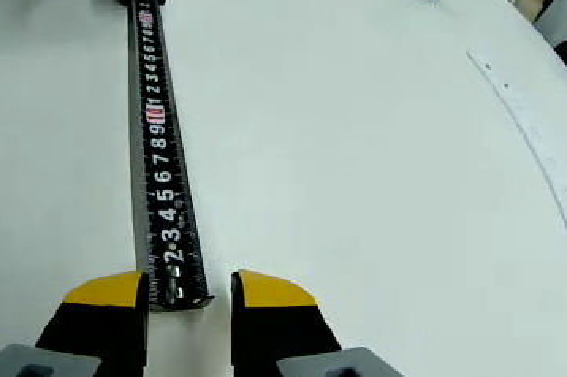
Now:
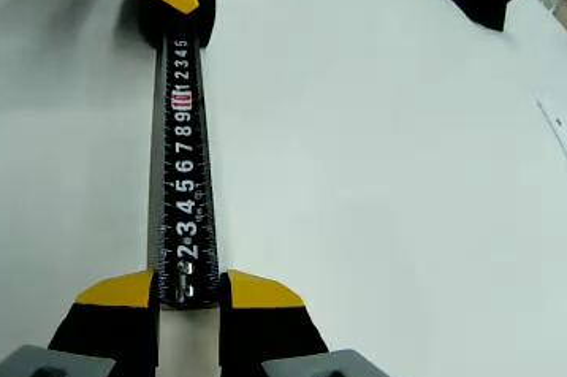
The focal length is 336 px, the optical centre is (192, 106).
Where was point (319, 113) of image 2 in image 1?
[255, 49]
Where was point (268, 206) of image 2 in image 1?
[215, 108]
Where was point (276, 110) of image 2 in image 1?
[220, 47]
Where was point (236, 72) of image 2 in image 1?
[189, 23]
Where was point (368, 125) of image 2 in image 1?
[297, 59]
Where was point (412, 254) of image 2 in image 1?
[341, 148]
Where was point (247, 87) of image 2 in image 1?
[198, 33]
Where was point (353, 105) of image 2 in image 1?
[285, 45]
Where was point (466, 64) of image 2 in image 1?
[394, 22]
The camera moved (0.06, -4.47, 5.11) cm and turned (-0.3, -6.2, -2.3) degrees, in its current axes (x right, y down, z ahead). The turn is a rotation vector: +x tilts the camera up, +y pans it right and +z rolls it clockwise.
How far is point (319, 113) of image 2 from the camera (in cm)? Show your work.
Same point in image 1: (255, 49)
Lens distortion: too large to triangulate
Depth ≈ 18.6 cm
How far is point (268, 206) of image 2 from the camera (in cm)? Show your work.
Same point in image 1: (215, 108)
Lens distortion: small
Without the rotation = (215, 108) rotated by (0.3, 6.2, 2.3) degrees = (252, 108)
Disparity in y = 108 - 206 = -98 px
Pixels from centre = 108 - 106 = 2 px
Depth = (focal length * move down - pixels from centre * move ahead) / disparity = (336 * (-4.47) - 2 * 5.11) / (-98) = (-1501.92 - 10.22) / (-98) = -1512.14 / (-98) = 15.4 cm
